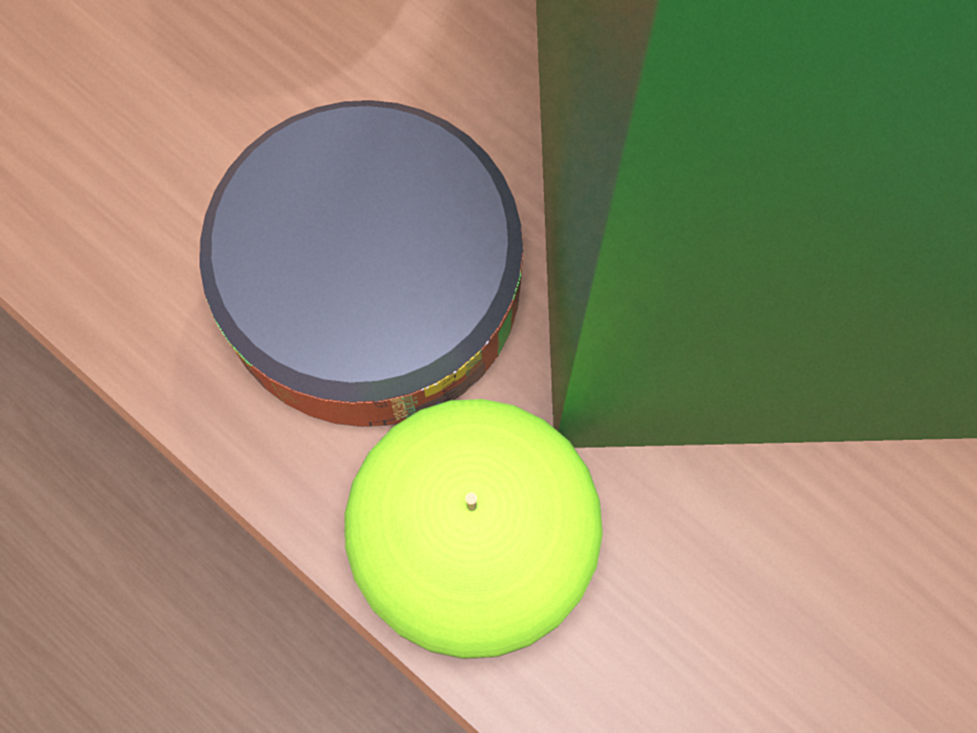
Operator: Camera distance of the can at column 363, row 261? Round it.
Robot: 32 centimetres
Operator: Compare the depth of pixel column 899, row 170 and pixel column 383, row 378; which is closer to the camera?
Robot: Pixel column 899, row 170
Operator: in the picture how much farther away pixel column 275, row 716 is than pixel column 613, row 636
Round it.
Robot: 57 centimetres
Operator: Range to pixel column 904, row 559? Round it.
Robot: 33 centimetres
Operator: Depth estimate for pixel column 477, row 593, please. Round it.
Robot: 27 centimetres
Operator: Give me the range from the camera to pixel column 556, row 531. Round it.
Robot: 28 centimetres
